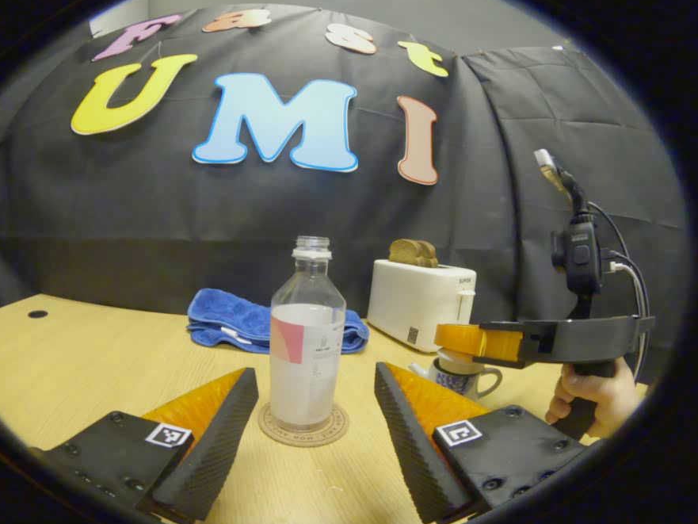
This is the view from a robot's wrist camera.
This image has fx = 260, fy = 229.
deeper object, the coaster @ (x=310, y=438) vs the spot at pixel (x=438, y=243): the spot at pixel (x=438, y=243)
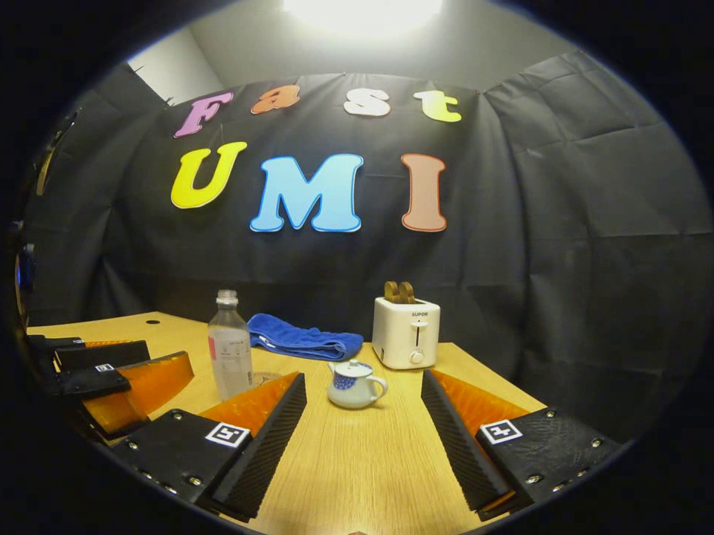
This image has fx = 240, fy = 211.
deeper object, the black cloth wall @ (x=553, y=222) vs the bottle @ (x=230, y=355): the black cloth wall
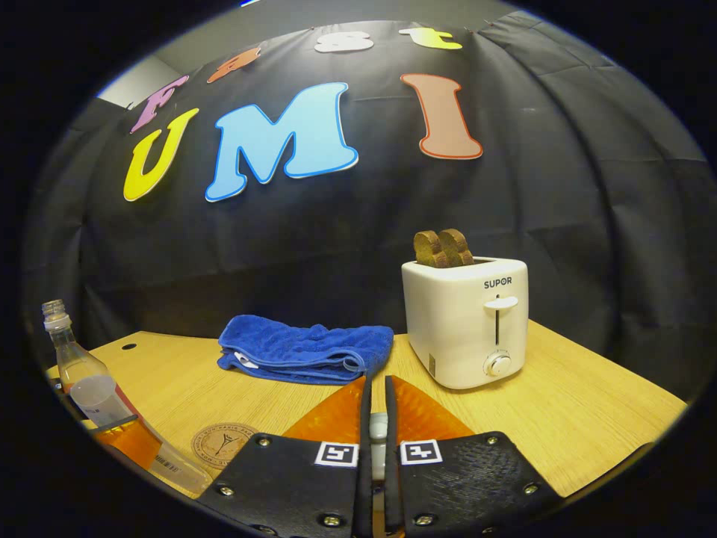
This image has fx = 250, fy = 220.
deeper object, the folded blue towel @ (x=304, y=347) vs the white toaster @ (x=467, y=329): the folded blue towel
